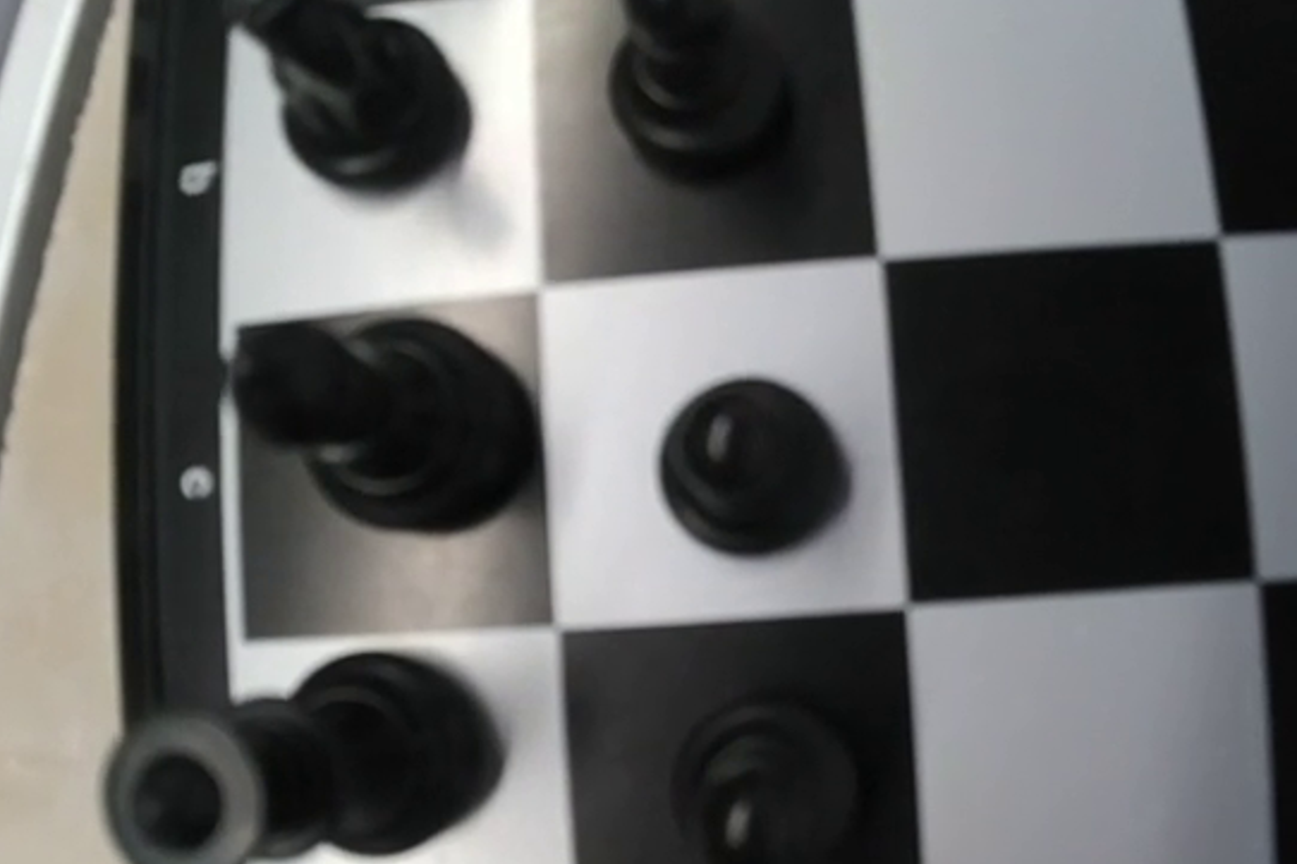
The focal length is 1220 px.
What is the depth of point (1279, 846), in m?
0.100
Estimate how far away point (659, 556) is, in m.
0.108
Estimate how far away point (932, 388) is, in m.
0.107
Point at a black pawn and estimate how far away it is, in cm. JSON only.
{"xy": [699, 82], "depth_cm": 10.1}
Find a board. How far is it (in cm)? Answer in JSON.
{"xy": [1104, 242], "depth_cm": 10.6}
